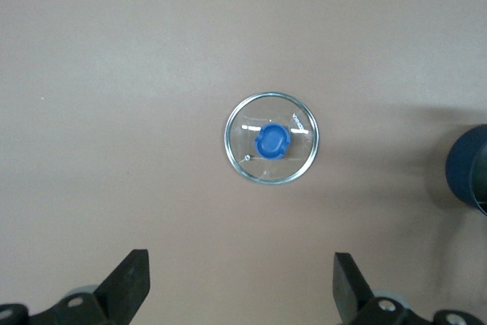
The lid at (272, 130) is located 37.9 centimeters from the end effector's fingertips.
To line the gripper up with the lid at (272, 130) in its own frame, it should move 2.8 centimeters right and 6.6 centimeters up.
